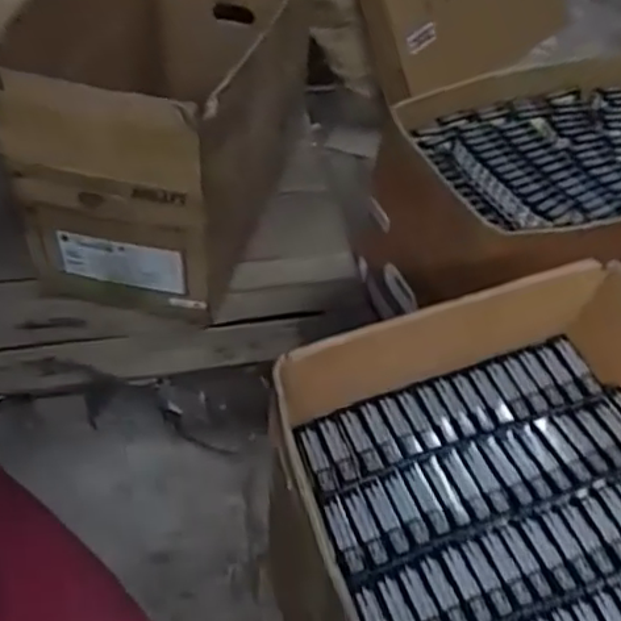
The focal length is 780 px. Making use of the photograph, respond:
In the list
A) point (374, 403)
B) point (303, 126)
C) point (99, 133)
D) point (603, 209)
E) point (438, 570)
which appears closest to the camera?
point (438, 570)

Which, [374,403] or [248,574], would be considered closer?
[374,403]

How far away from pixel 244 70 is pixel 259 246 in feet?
1.380

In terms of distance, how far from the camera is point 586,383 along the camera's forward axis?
760mm

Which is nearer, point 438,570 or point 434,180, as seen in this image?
point 438,570

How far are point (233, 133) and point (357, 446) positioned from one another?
0.650m

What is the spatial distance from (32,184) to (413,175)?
0.606m

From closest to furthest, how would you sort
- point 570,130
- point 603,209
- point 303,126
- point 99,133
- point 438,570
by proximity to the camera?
point 438,570
point 99,133
point 603,209
point 570,130
point 303,126

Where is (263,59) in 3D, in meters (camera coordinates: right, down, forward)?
(-0.071, -0.380, 1.171)

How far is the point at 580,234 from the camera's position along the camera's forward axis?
1149 millimetres

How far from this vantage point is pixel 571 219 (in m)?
1.206

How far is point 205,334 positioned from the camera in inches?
54.28

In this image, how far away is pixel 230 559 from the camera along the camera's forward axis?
1224 mm

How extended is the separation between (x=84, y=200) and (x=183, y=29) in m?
0.665

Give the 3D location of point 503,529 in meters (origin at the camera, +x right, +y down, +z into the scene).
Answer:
(0.163, 0.186, 0.671)

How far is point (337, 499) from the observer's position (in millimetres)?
674

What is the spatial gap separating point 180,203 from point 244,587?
602 mm

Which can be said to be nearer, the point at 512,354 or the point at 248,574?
the point at 512,354

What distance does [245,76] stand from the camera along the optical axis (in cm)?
113.6

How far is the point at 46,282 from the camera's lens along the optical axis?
1.385 metres

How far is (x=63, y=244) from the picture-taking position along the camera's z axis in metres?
1.292

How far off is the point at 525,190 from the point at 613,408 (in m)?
0.585

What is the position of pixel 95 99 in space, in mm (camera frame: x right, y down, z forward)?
(-290, -284, 1042)
